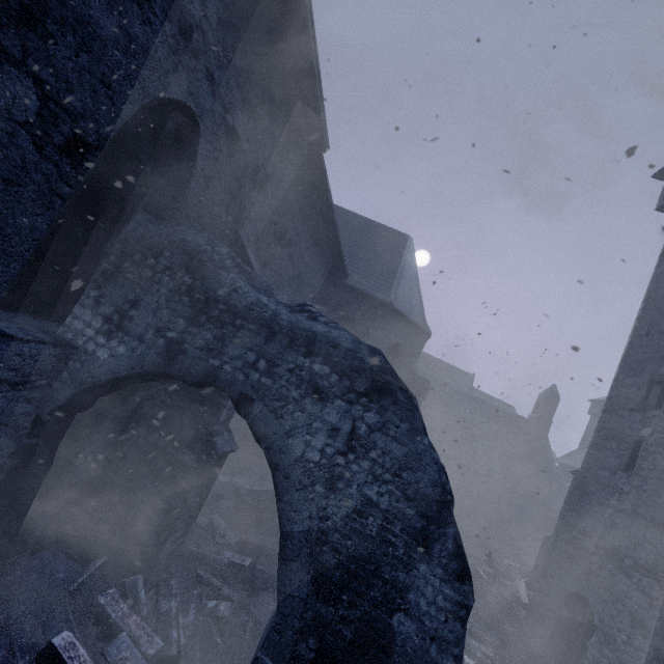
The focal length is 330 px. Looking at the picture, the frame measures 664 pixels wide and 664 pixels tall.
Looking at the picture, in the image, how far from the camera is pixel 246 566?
5207 millimetres

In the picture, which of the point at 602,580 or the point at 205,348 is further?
the point at 602,580

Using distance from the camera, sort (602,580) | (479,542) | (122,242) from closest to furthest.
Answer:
(122,242)
(602,580)
(479,542)

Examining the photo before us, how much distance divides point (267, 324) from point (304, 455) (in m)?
1.22

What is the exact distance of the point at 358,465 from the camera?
265cm

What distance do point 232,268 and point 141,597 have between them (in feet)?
13.0

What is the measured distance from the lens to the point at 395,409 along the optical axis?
8.87ft

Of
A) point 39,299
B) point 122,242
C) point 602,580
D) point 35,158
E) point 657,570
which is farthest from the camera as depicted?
point 602,580

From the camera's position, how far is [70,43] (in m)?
2.30

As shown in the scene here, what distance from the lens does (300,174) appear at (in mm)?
6848

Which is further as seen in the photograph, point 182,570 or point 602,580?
point 602,580

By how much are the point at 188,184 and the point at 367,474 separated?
3.63 meters

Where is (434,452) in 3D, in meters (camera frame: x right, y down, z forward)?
(0.82, 0.97, 2.66)

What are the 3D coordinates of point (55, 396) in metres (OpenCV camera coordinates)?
(-2.76, 0.65, 3.31)

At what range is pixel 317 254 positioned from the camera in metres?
10.0

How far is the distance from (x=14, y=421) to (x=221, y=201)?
329 centimetres

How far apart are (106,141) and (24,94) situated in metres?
0.61

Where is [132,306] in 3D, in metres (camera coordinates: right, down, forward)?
(-2.08, -0.26, 3.46)

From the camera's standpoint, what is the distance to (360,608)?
2367 mm

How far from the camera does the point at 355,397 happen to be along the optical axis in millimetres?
2801

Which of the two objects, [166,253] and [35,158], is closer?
[35,158]

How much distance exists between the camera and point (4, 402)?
2.97 metres

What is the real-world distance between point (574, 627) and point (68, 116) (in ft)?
41.5
